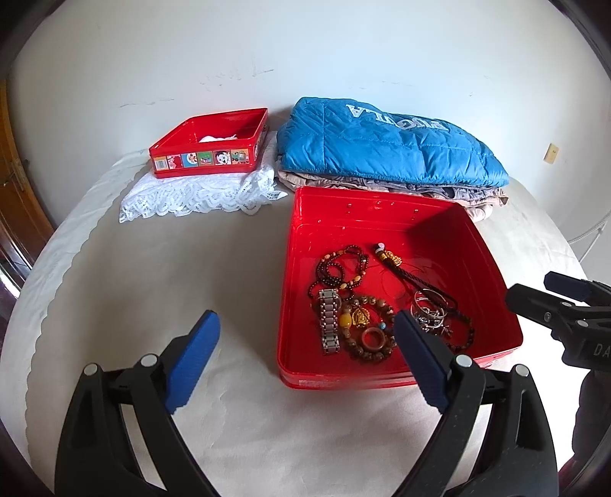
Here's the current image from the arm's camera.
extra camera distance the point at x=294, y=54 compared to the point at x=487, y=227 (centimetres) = 5.6
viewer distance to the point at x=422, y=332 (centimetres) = 8.6
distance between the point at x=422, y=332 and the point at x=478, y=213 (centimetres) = 39.8
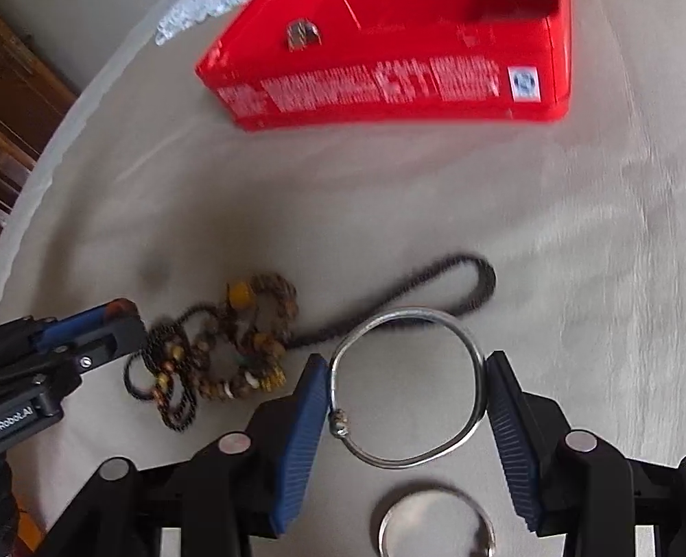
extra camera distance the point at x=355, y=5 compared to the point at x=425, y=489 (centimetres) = 18.6
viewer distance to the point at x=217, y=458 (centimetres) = 7.4
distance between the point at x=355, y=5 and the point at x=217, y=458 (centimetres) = 40.2
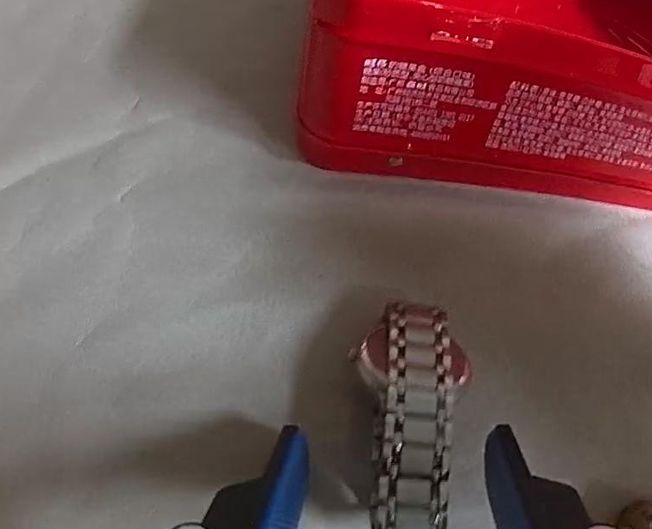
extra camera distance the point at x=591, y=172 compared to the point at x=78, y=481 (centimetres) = 5.6
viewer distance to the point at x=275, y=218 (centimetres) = 16.5
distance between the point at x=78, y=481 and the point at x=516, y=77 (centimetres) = 16.4
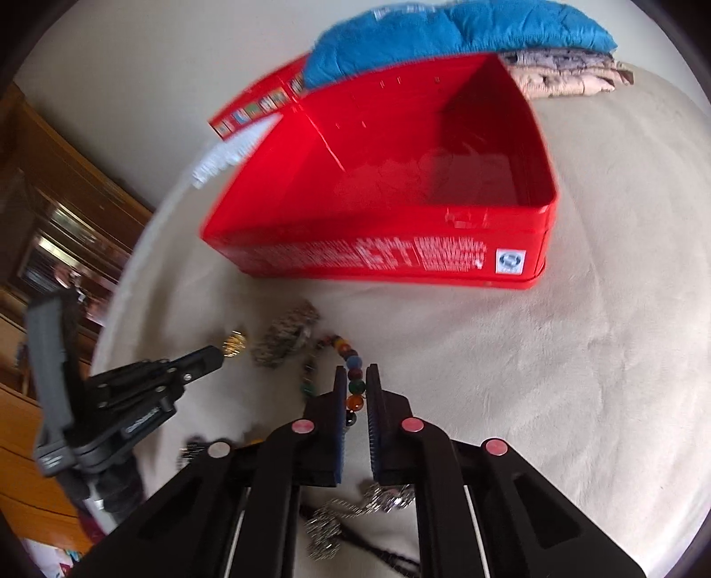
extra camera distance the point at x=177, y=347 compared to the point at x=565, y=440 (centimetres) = 16.4
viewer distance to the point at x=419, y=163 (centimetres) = 21.7
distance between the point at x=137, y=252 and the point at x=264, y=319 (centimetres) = 62.3
